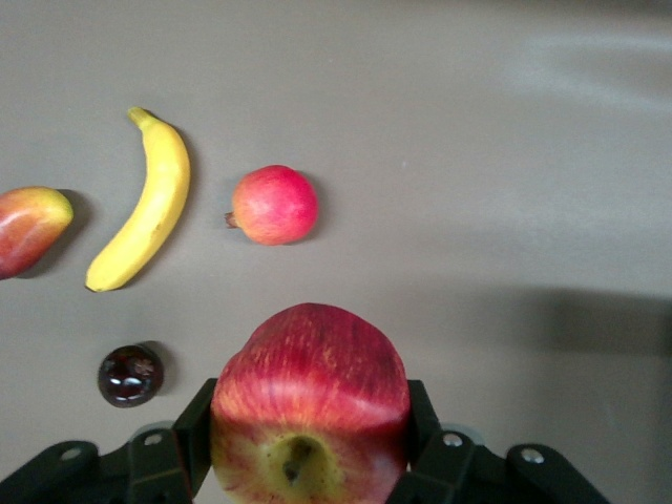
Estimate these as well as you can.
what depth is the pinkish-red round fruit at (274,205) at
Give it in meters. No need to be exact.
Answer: 0.35
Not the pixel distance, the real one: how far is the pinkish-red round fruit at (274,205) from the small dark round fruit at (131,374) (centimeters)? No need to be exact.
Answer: 22
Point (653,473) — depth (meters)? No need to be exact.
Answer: 0.44
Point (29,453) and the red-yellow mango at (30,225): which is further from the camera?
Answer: point (29,453)
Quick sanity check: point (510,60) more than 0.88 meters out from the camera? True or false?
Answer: false
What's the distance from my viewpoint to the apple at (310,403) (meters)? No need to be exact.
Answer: 0.12
